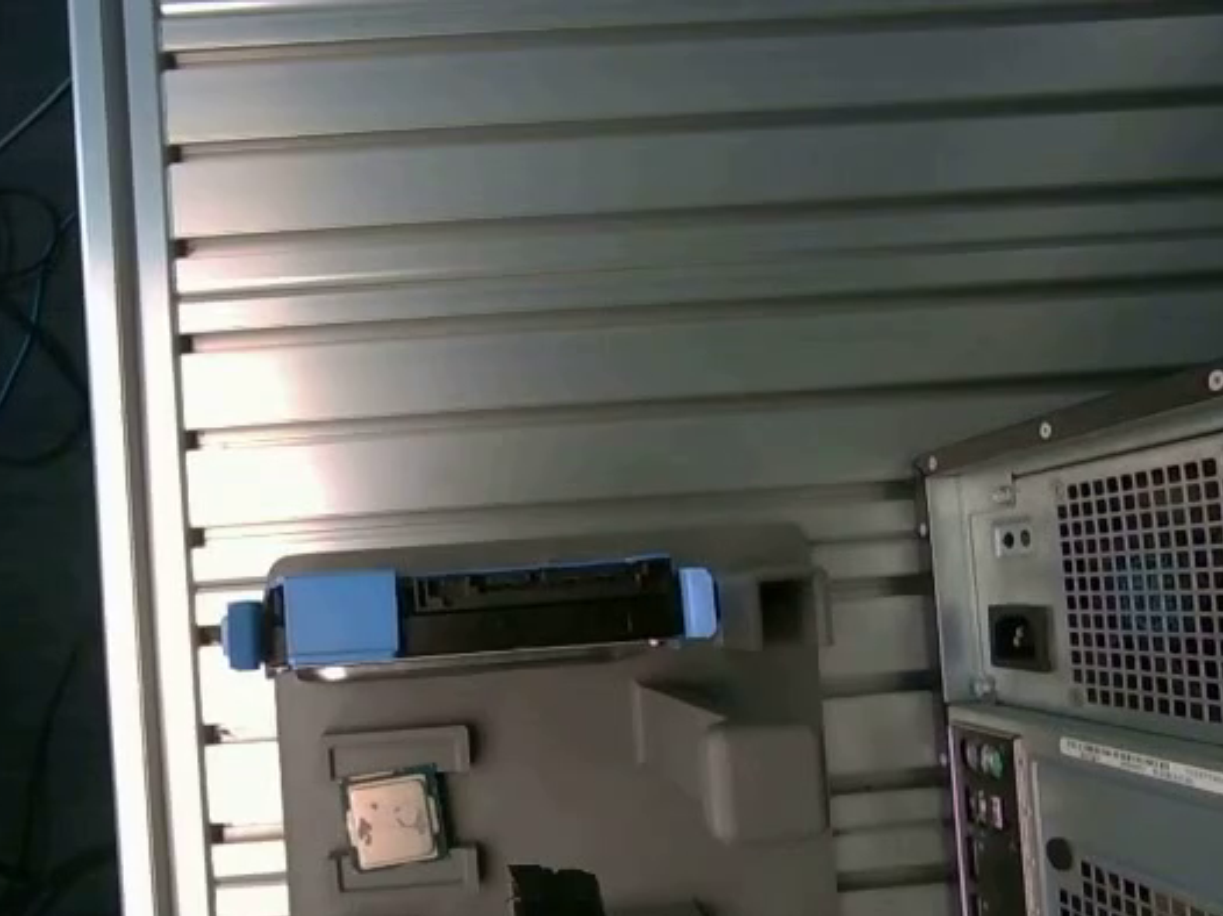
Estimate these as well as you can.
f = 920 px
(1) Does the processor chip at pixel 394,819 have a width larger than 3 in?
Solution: no
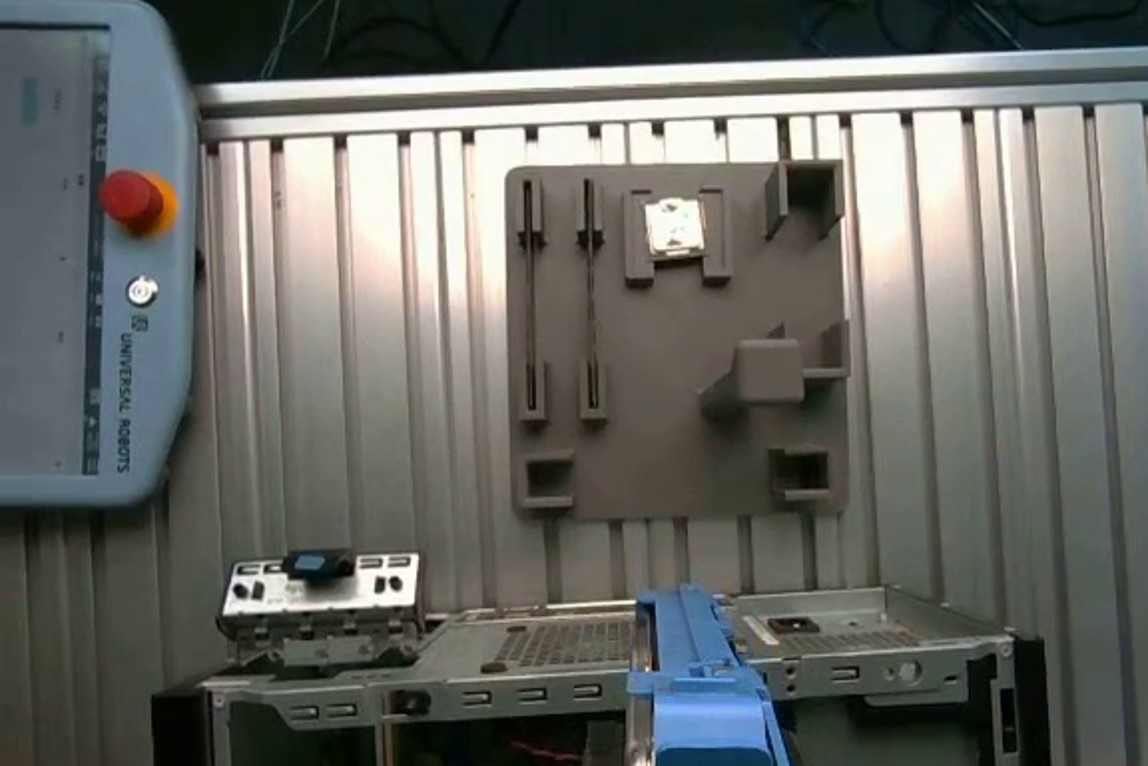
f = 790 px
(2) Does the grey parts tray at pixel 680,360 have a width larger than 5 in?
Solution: yes
